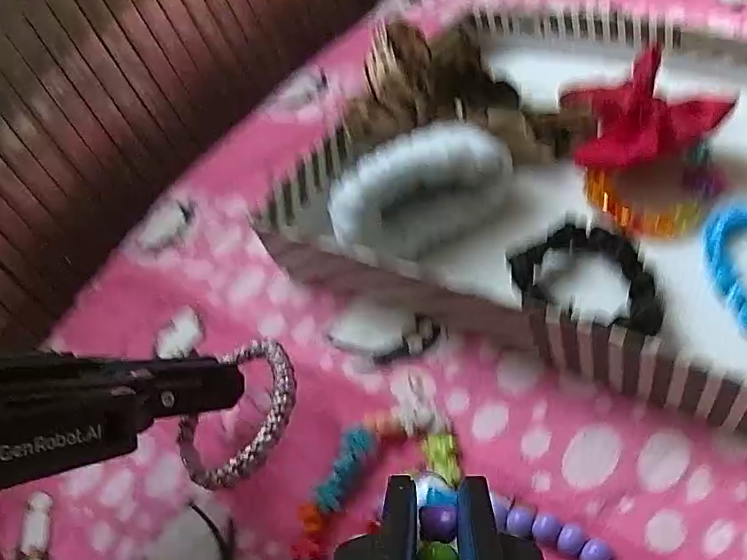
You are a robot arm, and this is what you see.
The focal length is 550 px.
Which way would a fan aimed from the white fluffy scrunchie at the red bow push the air, right or left as seen by the camera?
Right
Once the image is turned upside down by a half-turn rotation, is the white fluffy scrunchie on the left or right of the red bow?
Right
